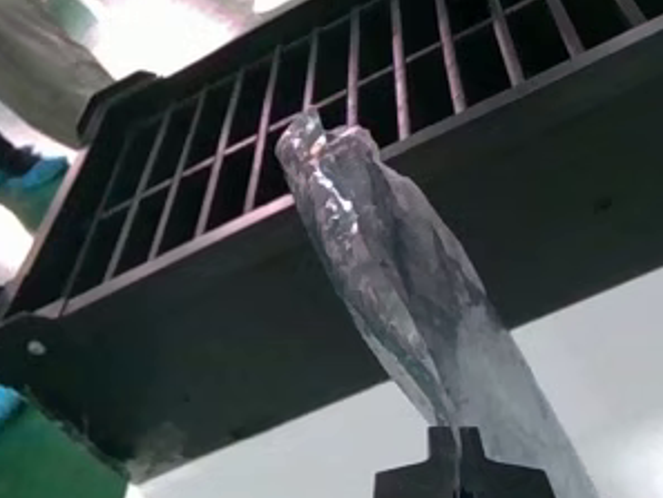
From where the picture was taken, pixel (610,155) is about 47.4 cm away.
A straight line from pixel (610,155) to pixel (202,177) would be 31.8 cm long.
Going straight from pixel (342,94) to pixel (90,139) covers 26.3 cm.
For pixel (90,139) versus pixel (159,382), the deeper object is pixel (90,139).
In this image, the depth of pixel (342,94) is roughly 62.8 cm.
